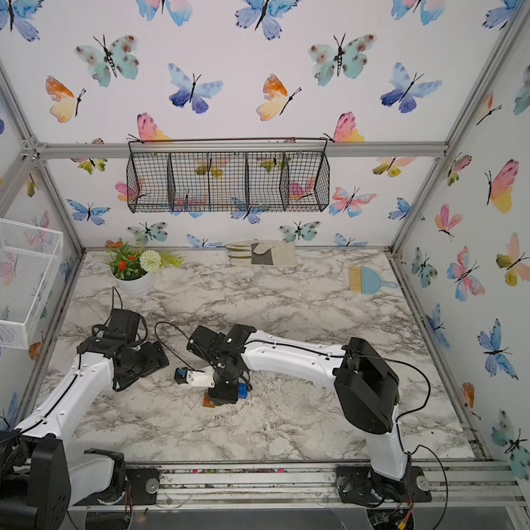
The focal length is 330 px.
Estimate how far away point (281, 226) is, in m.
1.214
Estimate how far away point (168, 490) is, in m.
0.756
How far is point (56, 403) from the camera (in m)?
0.477
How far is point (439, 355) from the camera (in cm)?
101.4
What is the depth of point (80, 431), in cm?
83.8
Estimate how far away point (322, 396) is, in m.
0.890
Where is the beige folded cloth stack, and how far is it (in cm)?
(280, 253), 122.6 cm
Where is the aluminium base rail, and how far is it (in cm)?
(254, 487), 76.4 cm
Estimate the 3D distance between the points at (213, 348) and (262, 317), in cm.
39.6
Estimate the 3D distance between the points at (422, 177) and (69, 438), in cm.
115.9
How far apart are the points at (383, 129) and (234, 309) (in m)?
0.673
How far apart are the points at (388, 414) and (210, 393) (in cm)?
37.1
